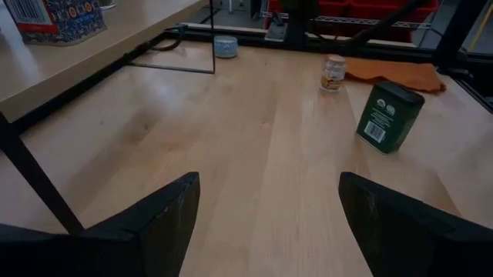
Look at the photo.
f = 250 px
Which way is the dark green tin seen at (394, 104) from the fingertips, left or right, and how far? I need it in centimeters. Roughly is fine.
right: 17

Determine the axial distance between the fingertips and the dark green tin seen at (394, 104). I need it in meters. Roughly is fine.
0.21

